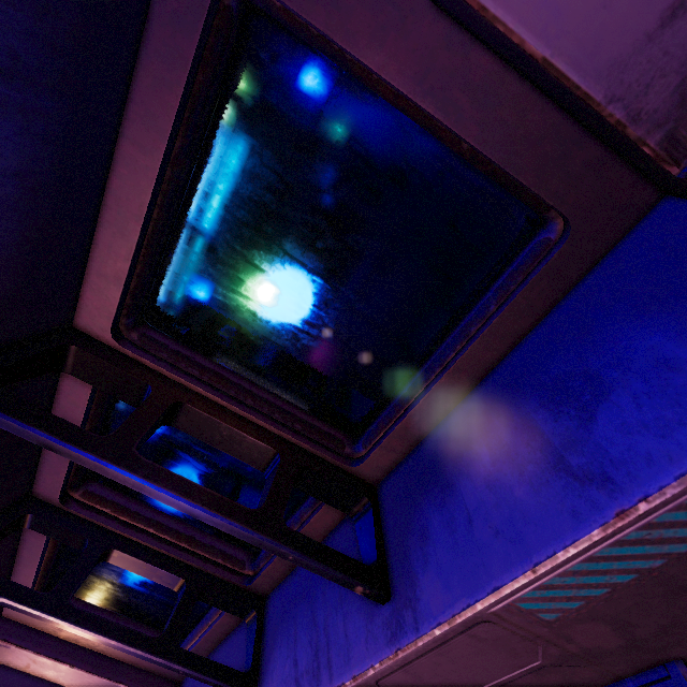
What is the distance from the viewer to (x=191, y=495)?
3.64 ft

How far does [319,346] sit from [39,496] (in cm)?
172

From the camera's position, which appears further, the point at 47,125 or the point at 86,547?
the point at 86,547

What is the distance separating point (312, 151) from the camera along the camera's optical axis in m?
1.12

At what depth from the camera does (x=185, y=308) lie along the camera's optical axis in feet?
4.67

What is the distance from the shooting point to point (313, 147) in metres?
1.12

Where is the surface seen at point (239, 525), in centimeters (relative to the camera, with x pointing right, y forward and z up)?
(-34, 112, -59)

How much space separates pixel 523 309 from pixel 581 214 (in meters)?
0.30

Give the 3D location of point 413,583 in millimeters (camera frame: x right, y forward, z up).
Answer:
(237, 1160, -810)

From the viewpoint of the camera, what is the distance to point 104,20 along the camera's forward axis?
2.64ft

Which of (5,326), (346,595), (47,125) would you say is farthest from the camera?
(346,595)

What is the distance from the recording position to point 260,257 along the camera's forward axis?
1297mm

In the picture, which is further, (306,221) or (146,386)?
(146,386)

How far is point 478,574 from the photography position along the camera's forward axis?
0.98 m

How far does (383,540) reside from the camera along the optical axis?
136cm

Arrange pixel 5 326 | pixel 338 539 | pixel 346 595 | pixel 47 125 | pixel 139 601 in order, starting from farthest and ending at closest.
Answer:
pixel 139 601, pixel 338 539, pixel 346 595, pixel 5 326, pixel 47 125

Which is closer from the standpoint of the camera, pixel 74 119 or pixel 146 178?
pixel 74 119

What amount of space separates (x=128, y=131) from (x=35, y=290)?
58 cm

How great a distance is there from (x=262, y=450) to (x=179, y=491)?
36 centimetres

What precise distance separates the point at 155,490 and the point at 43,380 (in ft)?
2.40

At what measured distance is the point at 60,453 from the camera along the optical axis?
1.04 m

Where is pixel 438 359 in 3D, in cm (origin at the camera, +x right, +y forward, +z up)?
(37, 132, -6)

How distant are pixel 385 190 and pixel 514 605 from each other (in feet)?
4.21
